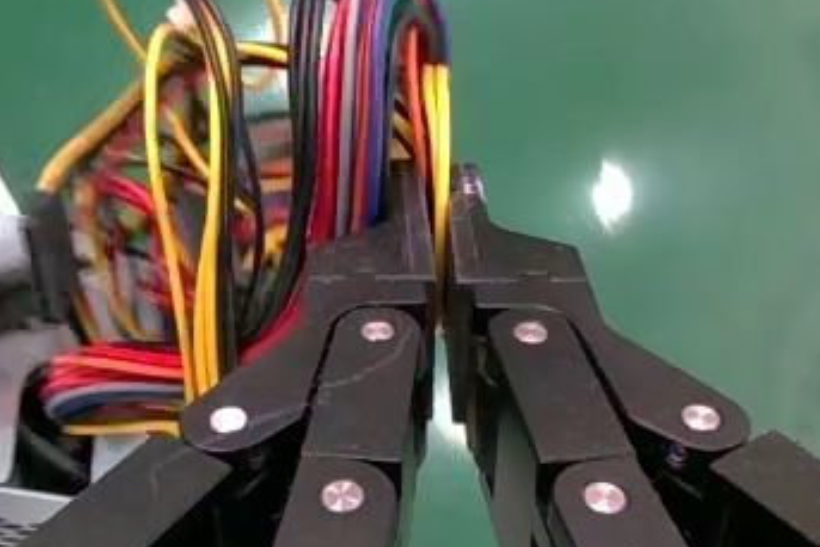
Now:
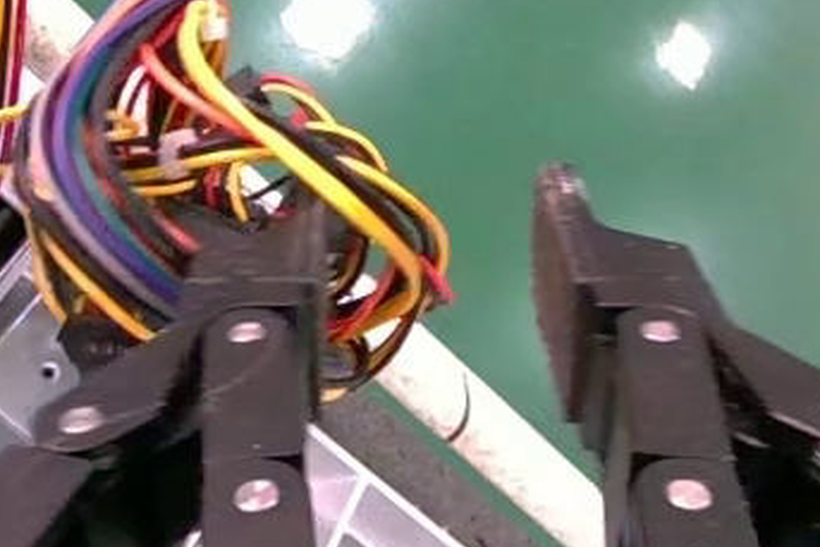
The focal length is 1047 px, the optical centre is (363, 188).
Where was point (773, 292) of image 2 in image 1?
hidden
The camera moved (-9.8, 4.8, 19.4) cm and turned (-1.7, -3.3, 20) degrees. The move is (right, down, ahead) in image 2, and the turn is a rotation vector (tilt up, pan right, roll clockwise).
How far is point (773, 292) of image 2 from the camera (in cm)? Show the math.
Match in image 1: hidden, so can't triangulate
Depth by eye ≈ 228.5 cm
